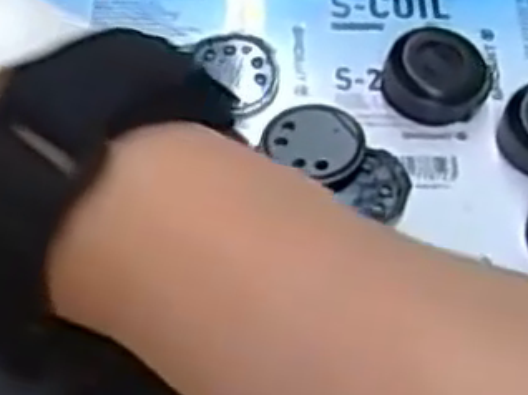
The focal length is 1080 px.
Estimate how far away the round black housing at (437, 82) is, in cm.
32.2
